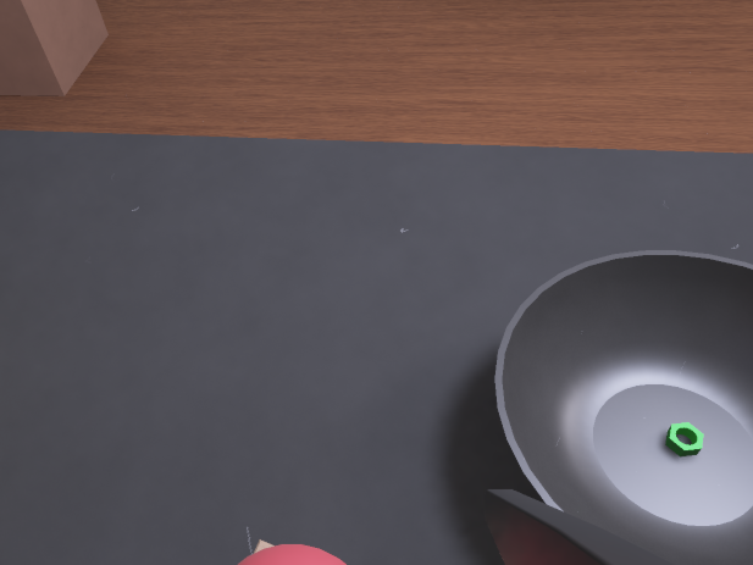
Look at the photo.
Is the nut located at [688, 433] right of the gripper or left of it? Right
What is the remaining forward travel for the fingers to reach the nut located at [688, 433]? 16.4cm
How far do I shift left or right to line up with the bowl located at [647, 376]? 19.0cm right
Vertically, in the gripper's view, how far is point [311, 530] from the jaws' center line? 8.2cm down
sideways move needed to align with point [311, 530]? 2.5cm right
